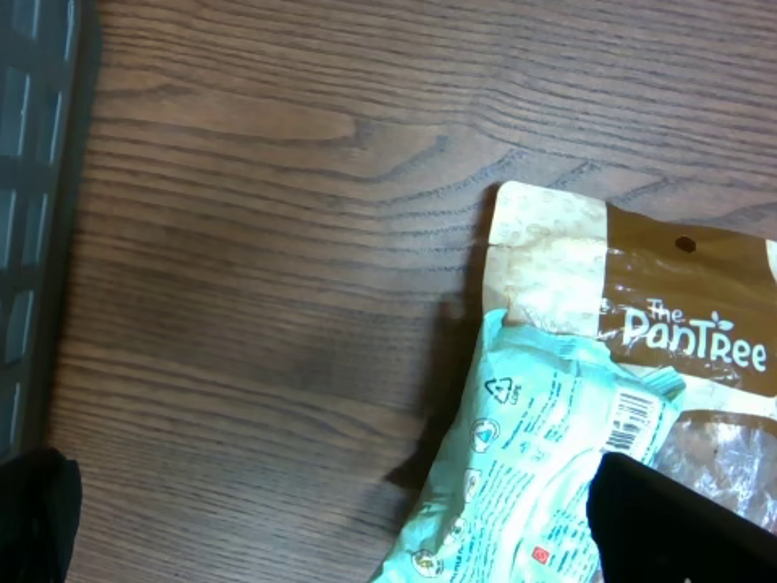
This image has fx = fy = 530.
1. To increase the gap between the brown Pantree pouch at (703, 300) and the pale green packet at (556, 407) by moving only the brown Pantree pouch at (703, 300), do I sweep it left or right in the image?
Right
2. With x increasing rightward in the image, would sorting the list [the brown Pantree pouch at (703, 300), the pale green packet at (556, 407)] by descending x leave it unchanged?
Yes
